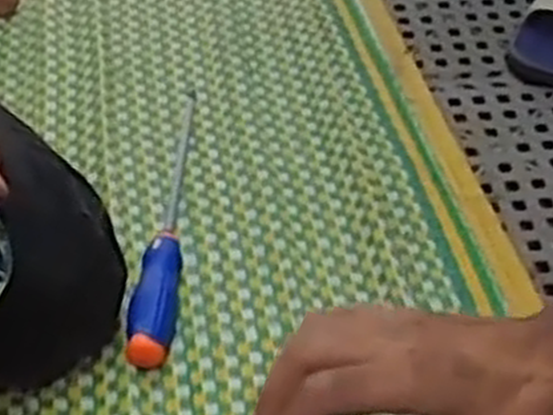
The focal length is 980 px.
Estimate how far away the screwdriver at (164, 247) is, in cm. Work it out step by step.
Opposite edges: (192, 91), (141, 369)
Physical size across the line of sight ≈ 21.4 cm
Size in the image = √((192 − 141)² + (369 − 91)²) = 283 px
Distance from the camera = focal length × physical size ÷ size in the image = 980 × 21.4 ÷ 283 = 74.1 cm
